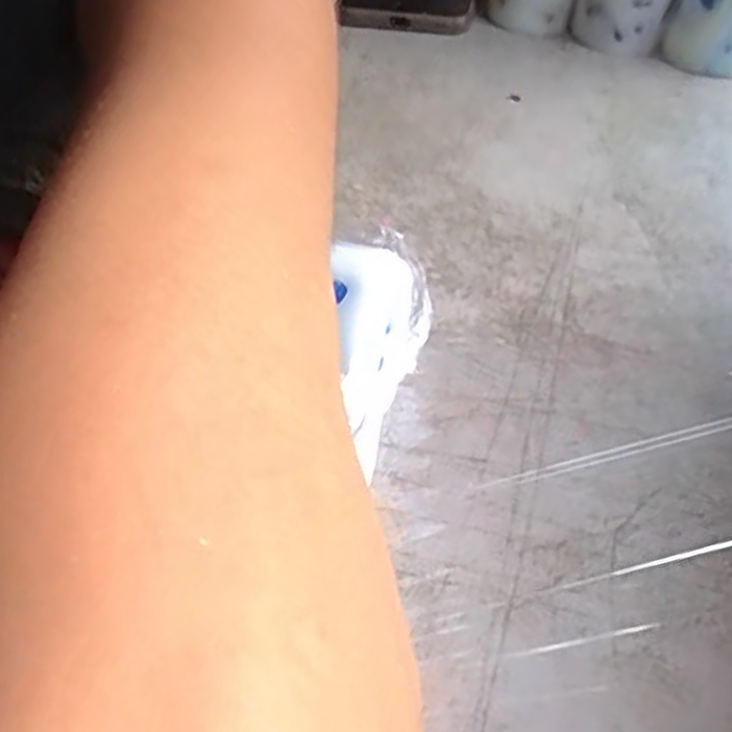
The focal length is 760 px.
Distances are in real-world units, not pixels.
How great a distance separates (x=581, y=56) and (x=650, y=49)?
0.140 feet

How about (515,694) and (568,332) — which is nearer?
(515,694)

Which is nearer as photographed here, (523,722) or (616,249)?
(523,722)

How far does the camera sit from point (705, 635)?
0.20 m

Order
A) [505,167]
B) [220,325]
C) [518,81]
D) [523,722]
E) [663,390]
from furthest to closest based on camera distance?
[518,81], [505,167], [663,390], [523,722], [220,325]

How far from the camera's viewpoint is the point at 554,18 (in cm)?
41.5

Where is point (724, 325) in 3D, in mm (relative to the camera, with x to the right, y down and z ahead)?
(124, -14, 270)

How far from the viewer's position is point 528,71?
1.310ft

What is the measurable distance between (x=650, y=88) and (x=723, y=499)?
0.24 m

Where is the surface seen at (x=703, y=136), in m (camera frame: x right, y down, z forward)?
(0.160, -0.110, 0.364)

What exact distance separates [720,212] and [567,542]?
176 mm

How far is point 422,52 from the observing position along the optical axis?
1.335 feet

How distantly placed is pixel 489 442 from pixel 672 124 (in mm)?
216

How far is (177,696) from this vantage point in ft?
0.25

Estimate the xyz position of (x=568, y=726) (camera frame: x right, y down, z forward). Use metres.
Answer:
(0.047, 0.083, 0.184)

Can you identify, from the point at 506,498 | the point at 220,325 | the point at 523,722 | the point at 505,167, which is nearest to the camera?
the point at 220,325

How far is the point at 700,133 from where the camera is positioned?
1.194ft

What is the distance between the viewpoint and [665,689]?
19.1 cm

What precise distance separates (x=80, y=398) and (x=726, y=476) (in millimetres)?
202

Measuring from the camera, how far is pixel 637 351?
0.26 m

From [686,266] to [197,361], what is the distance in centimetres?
25.1

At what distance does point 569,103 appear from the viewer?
0.37 metres

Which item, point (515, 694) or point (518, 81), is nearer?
point (515, 694)
